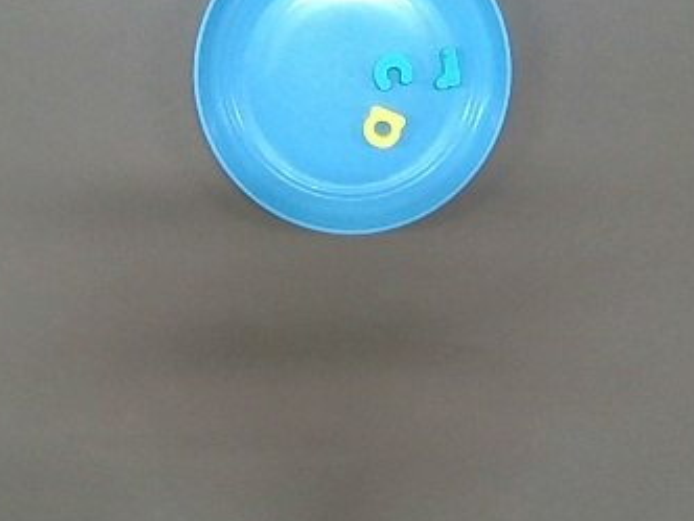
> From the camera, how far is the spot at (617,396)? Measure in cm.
60.4
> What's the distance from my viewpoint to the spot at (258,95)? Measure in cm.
52.4
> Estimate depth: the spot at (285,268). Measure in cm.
56.7
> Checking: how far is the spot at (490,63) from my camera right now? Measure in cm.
51.7
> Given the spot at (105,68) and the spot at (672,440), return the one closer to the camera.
spot at (105,68)
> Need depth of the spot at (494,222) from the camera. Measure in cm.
56.1
